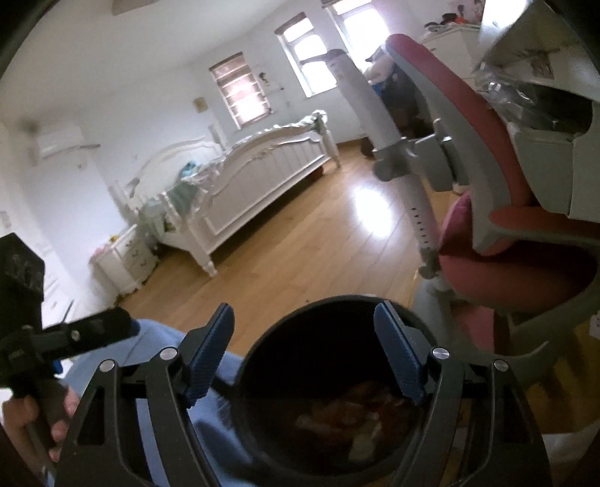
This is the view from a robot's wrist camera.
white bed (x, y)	[254, 172]
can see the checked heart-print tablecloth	no
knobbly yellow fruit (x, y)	no knobbly yellow fruit in view
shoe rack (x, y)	no shoe rack visible
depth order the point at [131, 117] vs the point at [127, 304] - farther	the point at [131, 117]
